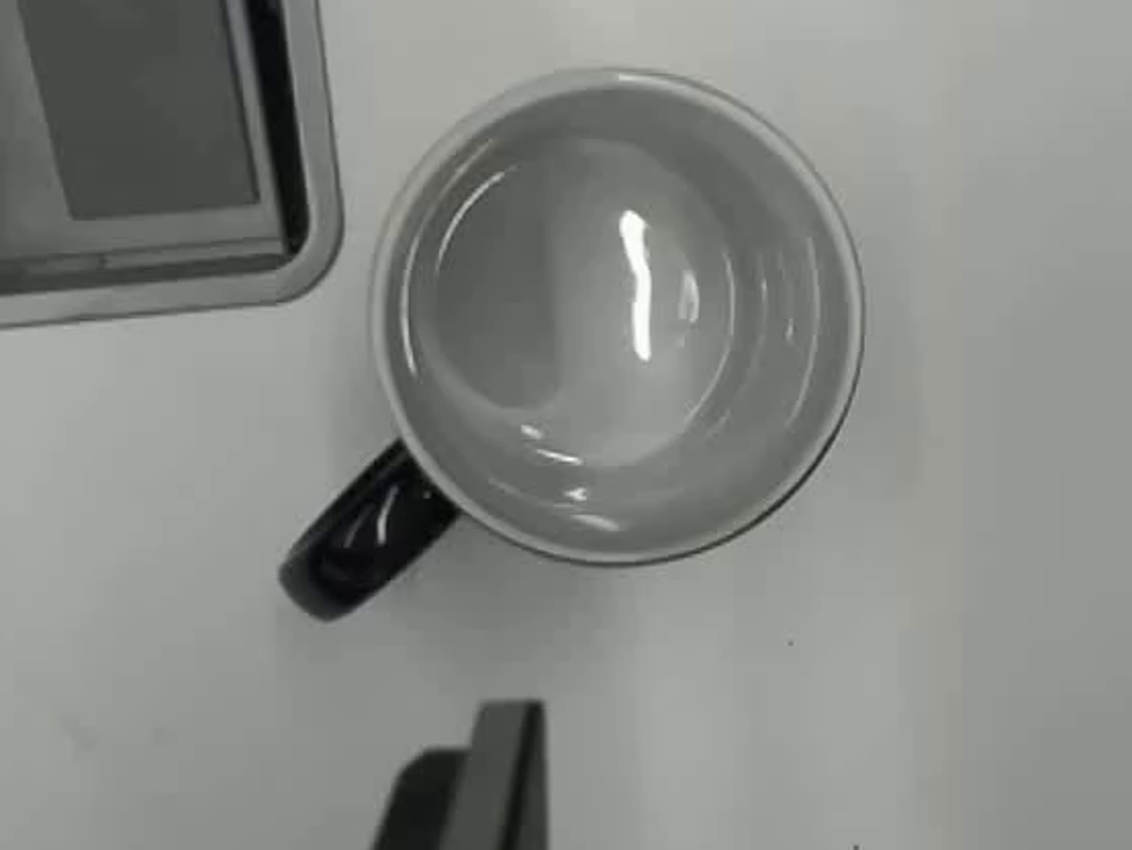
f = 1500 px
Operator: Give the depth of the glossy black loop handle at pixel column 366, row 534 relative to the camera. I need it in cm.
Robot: 25.8 cm
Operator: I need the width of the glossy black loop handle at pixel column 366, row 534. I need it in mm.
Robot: 18 mm
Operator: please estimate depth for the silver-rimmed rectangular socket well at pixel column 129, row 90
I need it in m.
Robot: 0.327 m
